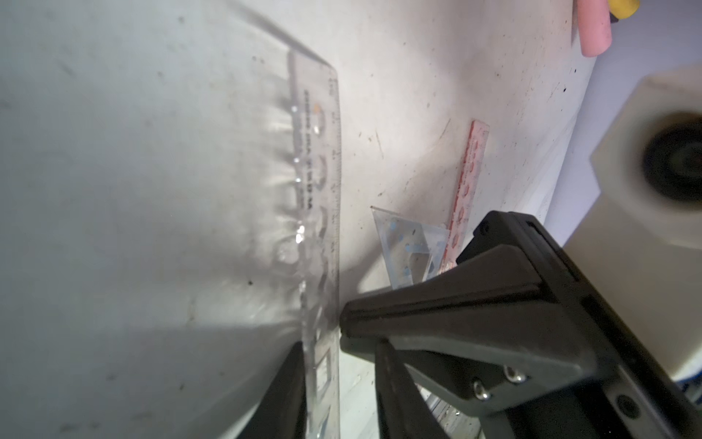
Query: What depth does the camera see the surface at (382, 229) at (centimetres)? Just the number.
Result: 11.4
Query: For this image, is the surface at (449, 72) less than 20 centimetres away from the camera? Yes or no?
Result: yes
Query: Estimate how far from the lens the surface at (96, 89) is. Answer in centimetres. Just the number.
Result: 4.3
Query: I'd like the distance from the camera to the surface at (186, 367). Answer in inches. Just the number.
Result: 2.6
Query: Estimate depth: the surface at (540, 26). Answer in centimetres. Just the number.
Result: 20.1
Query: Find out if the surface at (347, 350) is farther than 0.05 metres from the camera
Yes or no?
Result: yes
